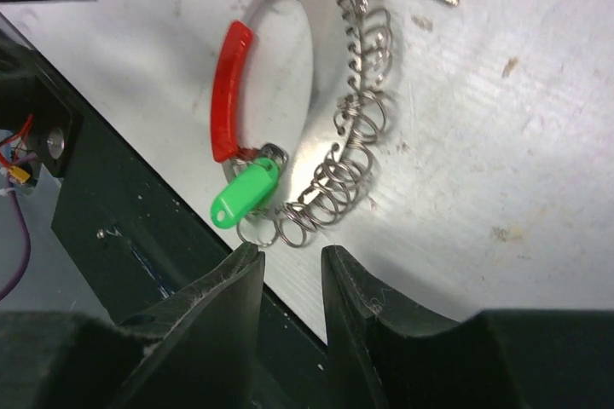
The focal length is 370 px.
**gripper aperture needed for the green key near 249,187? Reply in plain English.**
Roughly 0.019 meters.

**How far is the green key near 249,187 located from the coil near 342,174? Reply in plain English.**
The distance is about 0.052 meters.

